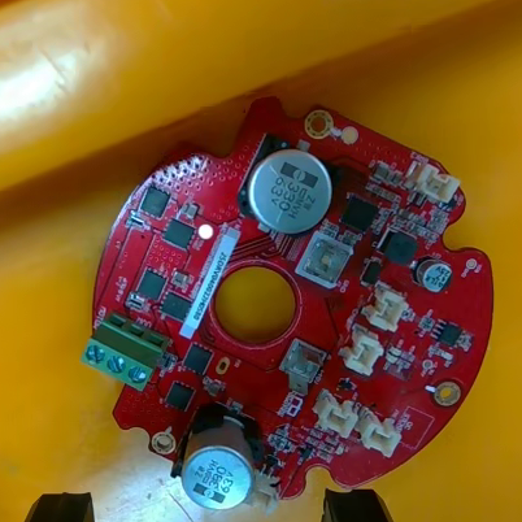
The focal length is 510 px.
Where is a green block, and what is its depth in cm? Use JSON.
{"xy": [124, 349], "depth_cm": 11.0}
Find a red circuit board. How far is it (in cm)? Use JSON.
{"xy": [288, 427], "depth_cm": 12.3}
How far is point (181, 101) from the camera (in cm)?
11.1
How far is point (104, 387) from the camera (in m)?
0.130
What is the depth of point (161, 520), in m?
0.143
